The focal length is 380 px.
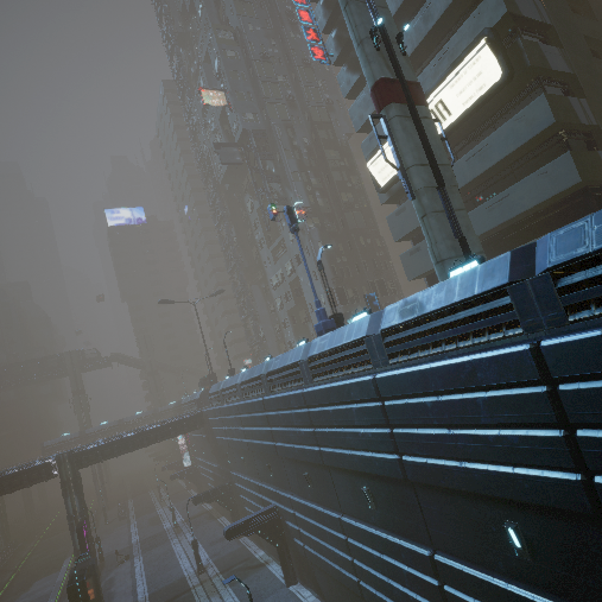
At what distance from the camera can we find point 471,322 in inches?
394

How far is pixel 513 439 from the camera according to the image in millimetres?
8759

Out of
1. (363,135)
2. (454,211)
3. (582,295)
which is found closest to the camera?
(582,295)

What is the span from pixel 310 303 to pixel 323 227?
9.07 meters

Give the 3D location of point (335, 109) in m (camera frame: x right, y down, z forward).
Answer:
(4.85, -26.45, 53.38)

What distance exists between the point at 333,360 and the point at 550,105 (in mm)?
15319

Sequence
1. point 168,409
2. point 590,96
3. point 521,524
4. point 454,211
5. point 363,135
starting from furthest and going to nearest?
point 363,135
point 168,409
point 590,96
point 454,211
point 521,524

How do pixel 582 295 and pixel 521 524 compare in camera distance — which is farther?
pixel 521 524

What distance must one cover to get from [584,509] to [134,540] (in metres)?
49.2

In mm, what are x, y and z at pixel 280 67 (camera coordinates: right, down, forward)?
(-2601, -30952, 51357)

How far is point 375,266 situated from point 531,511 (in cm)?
3890

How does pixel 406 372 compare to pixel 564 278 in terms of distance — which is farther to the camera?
pixel 406 372

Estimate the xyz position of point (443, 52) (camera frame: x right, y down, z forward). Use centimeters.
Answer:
(803, -1391, 2157)

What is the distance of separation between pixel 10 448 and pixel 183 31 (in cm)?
8746

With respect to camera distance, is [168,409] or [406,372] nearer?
[406,372]

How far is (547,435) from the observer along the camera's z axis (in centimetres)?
802

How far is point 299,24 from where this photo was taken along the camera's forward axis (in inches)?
2179

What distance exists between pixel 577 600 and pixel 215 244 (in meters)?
78.5

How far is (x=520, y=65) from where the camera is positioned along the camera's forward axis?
714 inches

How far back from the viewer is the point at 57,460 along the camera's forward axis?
114 feet

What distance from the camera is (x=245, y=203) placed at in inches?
2247

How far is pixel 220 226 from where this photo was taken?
62533mm

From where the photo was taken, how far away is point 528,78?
1879 cm
